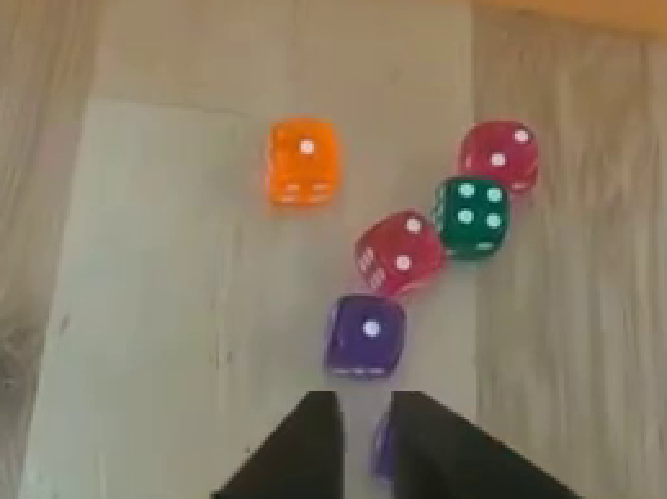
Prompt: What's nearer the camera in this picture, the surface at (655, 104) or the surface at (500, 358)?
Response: The surface at (500, 358).

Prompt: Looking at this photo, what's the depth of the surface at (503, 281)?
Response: 182 mm.

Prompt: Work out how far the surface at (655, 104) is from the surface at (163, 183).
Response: 120 mm.

